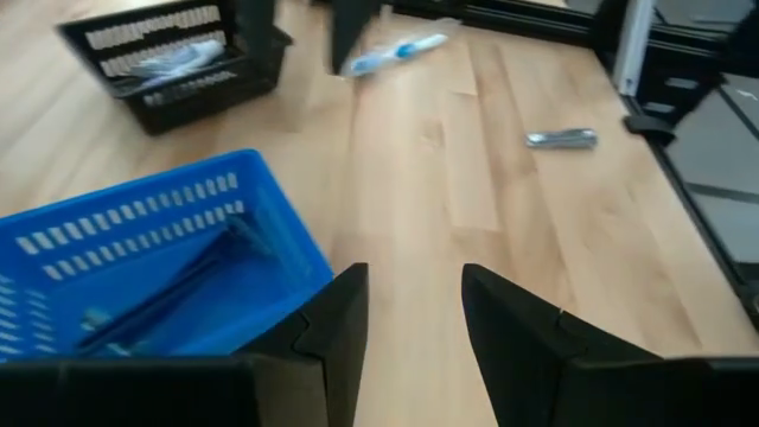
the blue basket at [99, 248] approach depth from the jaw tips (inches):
5
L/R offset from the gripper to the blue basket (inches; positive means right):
-7
